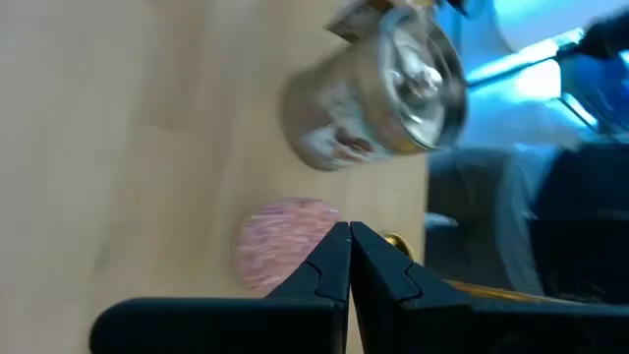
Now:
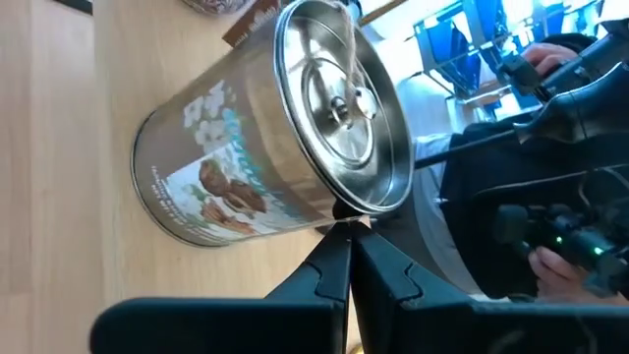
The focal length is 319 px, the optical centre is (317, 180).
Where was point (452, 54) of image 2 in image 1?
[601, 84]
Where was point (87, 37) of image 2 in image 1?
out of view
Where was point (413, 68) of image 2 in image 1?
[550, 93]
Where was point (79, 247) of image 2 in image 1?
[214, 123]
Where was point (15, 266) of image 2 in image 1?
[180, 120]
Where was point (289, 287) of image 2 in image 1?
on the gripper
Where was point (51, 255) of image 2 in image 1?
[199, 121]
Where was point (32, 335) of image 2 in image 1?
[179, 164]
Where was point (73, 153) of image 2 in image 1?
[225, 63]
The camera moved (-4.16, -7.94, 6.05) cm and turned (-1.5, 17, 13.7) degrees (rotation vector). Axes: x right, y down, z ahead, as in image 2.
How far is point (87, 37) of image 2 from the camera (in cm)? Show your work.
In image 1: out of view, so can't triangulate
Depth ≈ 27.3 cm
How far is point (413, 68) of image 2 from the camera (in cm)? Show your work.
In image 1: (550, 93)
Lens distortion: small
With the camera's turn undone = (550, 93) rotated by (1.5, -17, -13.7) degrees = (407, 61)
Shift in y = 61 - 68 = -7 px, too small to triangulate
Depth ≈ 271.5 cm
